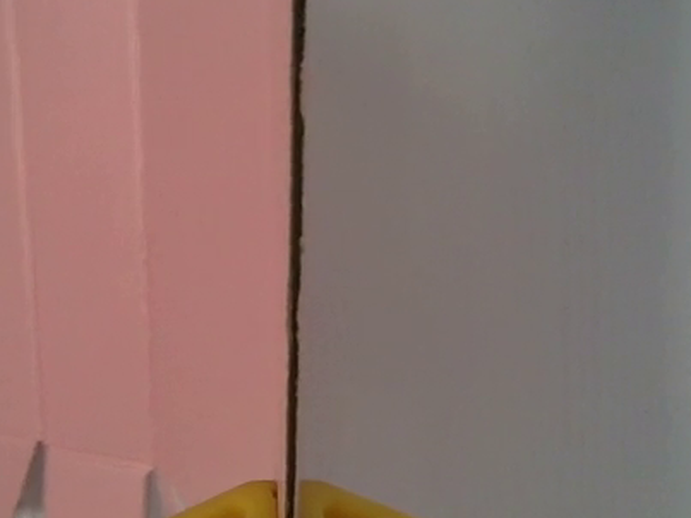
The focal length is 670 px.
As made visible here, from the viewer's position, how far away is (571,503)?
237mm

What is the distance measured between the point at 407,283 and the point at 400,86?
0.073 metres

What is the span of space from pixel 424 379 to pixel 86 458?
0.383 ft

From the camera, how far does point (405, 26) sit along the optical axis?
10.01 inches

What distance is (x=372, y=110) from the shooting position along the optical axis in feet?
0.818

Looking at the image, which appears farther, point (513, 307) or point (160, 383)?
point (513, 307)

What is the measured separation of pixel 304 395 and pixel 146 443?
0.188ft

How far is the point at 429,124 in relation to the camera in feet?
0.820

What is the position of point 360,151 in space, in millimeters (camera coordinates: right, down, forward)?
(5, -39, 247)

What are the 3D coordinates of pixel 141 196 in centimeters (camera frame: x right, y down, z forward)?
(-6.2, -1.9, 20.0)

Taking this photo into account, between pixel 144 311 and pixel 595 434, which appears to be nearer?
pixel 144 311

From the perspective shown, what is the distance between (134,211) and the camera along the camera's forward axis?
20.1 cm

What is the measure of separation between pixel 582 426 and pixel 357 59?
0.504 feet

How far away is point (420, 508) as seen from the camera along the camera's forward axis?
9.17 inches

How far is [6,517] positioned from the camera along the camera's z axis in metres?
0.213

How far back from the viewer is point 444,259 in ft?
0.801

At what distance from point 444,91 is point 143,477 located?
171 mm

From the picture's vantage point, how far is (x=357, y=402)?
0.236 metres

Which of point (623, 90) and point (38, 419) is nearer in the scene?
point (38, 419)

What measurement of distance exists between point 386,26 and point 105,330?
5.93 inches

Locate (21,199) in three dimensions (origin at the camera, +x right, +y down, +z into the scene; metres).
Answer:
(-0.104, -0.019, 0.206)
